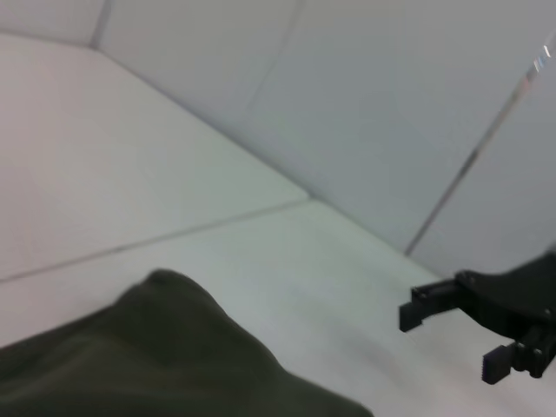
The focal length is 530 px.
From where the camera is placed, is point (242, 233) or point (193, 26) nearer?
point (242, 233)

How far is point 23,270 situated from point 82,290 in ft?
0.15

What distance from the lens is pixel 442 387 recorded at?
1.852ft

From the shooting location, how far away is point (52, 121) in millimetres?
705

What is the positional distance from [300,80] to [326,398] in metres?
0.62

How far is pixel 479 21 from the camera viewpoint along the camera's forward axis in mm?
791

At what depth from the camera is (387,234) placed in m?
0.91

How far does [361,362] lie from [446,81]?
0.49 metres

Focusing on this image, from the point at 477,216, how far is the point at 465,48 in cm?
25.8

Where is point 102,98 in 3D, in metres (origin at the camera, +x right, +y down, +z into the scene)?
(-0.277, -0.186, 0.871)

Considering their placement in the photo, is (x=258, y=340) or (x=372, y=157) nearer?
(x=258, y=340)

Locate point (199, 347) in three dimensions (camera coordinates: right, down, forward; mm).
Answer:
(-60, 112, 440)

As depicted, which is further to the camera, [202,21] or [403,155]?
[202,21]

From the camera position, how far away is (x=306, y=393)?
1.453 feet

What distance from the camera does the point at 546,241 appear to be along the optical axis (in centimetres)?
79.1

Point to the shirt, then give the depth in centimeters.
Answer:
[157, 366], 40.1 centimeters

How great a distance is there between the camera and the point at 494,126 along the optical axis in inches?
31.49

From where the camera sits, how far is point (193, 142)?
2.924ft
